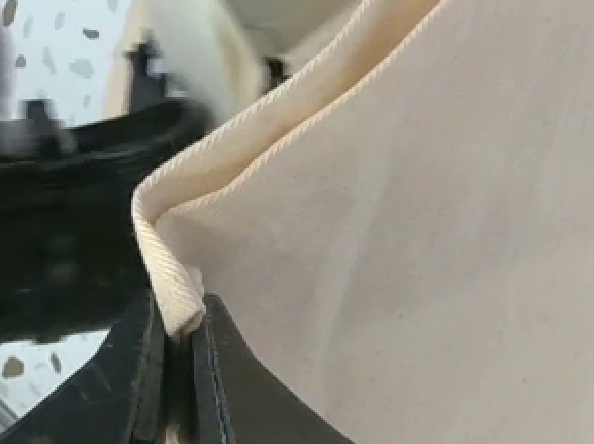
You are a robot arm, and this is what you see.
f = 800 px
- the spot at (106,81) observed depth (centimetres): 47
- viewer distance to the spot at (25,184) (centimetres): 18
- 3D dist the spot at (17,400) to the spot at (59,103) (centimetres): 22
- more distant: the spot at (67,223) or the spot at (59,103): spot at (59,103)
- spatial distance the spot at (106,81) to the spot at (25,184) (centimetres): 30
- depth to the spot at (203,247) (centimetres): 15
